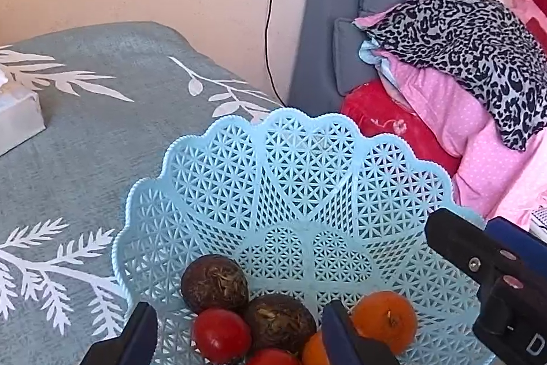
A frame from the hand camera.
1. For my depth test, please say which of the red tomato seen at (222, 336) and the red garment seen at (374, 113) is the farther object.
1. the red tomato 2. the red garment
2
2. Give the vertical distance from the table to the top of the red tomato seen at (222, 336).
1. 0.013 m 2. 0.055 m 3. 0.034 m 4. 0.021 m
3
